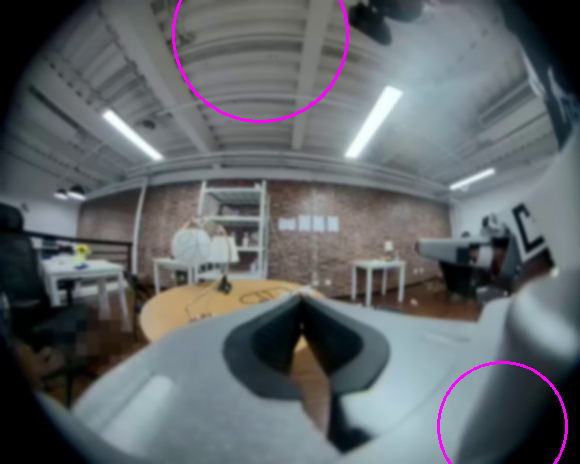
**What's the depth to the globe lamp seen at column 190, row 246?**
Estimated at 0.34 m.

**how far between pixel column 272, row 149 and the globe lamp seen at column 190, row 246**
Roughly 2.46 m in a straight line.

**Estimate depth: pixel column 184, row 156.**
The depth is 1.73 m.

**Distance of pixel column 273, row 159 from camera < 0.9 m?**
No.

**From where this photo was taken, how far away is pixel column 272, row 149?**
2.25 m.

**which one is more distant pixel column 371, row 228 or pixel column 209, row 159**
Pixel column 371, row 228 is deeper.

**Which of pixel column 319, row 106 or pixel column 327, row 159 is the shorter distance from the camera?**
The nearer one is pixel column 319, row 106.

